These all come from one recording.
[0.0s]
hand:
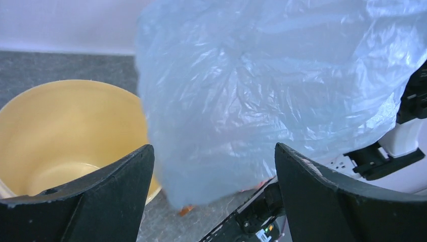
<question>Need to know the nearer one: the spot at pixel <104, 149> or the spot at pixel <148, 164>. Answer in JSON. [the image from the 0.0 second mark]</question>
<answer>{"answer": "spot at pixel <148, 164>"}</answer>
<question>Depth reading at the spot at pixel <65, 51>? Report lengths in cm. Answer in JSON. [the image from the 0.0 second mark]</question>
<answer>{"answer_cm": 71}</answer>
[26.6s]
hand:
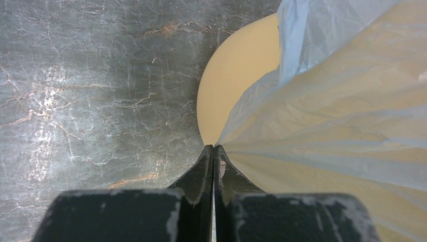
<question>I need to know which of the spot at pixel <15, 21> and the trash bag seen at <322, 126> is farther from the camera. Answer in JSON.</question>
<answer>{"answer": "trash bag seen at <322, 126>"}</answer>
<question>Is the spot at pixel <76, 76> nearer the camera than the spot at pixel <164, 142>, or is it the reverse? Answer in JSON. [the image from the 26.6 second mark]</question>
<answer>{"answer": "spot at pixel <76, 76>"}</answer>
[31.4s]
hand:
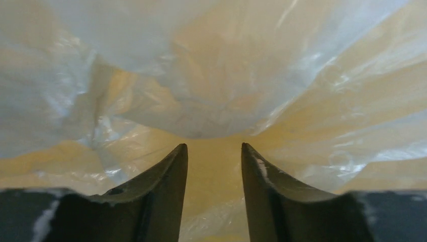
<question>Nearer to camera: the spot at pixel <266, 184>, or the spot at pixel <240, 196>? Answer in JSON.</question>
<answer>{"answer": "spot at pixel <266, 184>"}</answer>
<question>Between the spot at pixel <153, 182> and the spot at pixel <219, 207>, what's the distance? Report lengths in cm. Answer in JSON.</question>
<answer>{"answer_cm": 9}</answer>
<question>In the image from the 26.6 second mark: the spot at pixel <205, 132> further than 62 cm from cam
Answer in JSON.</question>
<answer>{"answer": false}</answer>
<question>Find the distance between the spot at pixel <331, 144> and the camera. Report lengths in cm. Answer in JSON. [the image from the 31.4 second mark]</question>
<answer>{"answer_cm": 15}</answer>
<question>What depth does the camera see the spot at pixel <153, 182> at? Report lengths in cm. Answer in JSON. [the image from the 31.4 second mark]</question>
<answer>{"answer_cm": 8}</answer>
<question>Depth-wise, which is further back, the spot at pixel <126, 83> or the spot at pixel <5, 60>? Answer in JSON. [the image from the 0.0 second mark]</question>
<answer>{"answer": "spot at pixel <126, 83>"}</answer>
